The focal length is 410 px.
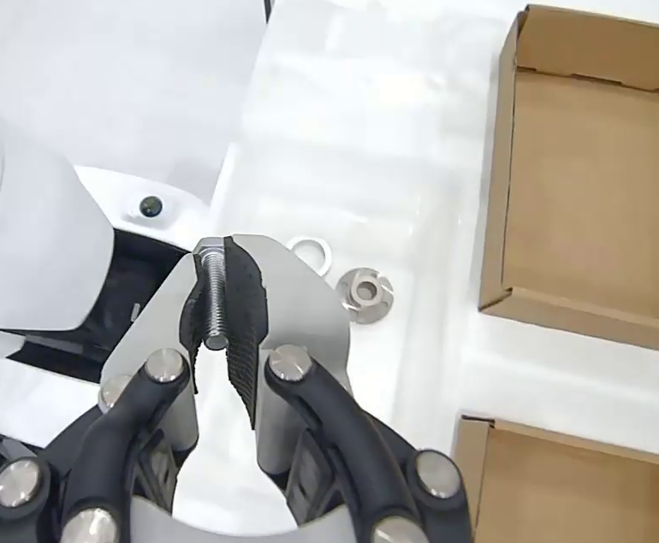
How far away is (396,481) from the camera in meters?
0.069

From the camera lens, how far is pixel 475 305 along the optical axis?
0.425 metres

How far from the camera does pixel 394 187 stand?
0.456 m

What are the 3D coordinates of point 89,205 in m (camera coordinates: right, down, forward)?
(-0.267, -0.073, 0.416)

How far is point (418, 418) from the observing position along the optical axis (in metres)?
0.391

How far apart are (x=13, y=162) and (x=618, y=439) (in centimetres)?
58.4

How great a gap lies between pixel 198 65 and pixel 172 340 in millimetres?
1445

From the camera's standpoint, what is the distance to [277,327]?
3.80 inches

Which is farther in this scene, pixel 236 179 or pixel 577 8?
pixel 577 8

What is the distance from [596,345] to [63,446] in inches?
18.14

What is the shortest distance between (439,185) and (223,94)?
3.372 ft

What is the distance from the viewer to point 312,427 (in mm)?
80

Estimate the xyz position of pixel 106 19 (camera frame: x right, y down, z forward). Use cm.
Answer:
(-81.2, -93.0, 135.2)

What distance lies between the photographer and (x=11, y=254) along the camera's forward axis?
315 mm

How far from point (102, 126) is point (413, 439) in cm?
132.1

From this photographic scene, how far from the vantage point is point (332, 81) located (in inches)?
19.60

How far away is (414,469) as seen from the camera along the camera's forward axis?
7.6 centimetres

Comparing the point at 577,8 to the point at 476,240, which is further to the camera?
the point at 577,8

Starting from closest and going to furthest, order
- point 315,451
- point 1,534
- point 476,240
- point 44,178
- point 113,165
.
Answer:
point 1,534 < point 315,451 < point 44,178 < point 476,240 < point 113,165

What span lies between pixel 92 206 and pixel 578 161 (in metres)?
0.536

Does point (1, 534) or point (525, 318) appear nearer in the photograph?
point (1, 534)

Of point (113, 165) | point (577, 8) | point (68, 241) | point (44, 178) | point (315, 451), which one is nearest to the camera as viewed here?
point (315, 451)

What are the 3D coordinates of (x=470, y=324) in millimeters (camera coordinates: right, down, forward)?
(130, 51, 419)
